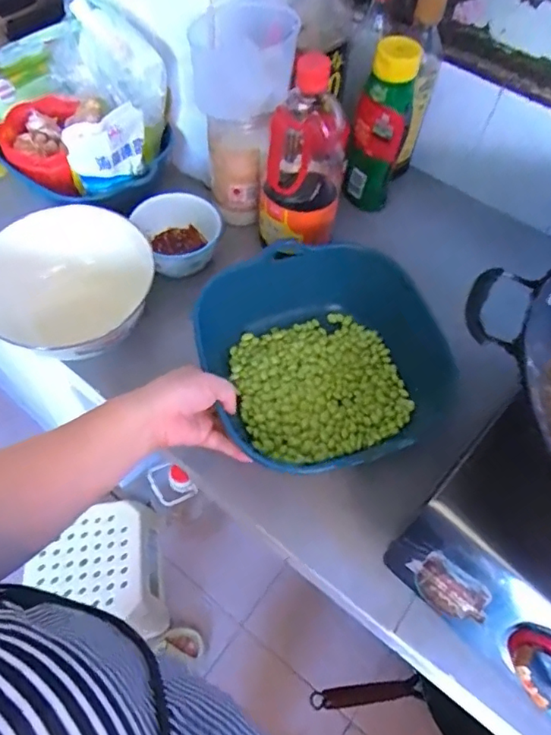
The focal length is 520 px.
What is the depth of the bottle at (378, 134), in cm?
70.2
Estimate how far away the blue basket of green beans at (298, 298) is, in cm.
57.9
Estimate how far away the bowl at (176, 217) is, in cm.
69.6
